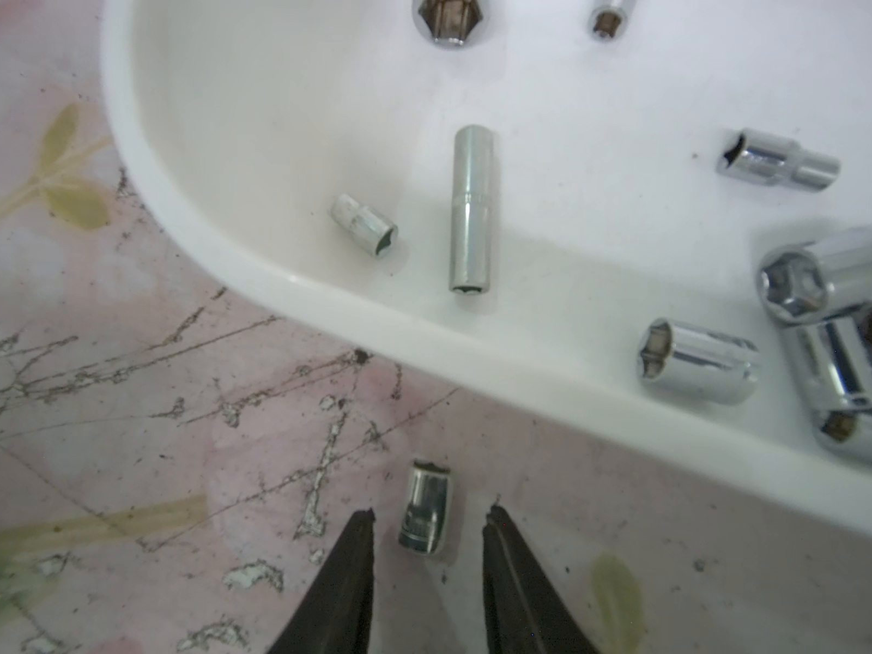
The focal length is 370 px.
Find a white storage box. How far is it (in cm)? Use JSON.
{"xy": [303, 289], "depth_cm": 4.8}
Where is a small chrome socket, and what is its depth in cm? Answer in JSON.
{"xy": [425, 507], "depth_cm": 9.7}
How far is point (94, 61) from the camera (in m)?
0.14
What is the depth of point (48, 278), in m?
0.13
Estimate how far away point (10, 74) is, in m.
0.14
